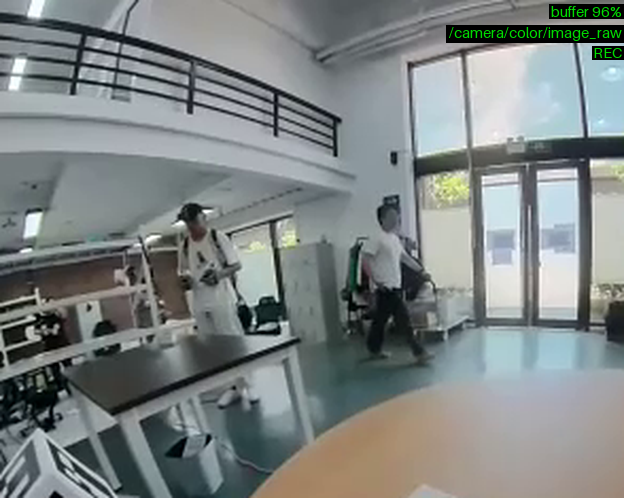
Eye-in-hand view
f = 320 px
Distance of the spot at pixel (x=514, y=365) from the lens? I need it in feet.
7.7
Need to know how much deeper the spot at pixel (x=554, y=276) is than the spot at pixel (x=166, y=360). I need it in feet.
6.7
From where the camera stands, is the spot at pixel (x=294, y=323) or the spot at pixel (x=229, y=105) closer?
spot at pixel (x=229, y=105)
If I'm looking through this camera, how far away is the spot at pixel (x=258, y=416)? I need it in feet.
7.6
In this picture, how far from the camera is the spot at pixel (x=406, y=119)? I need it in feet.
15.2
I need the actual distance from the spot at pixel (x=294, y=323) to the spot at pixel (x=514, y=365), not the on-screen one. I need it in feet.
12.6
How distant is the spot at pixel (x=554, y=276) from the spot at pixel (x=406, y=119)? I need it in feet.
10.0
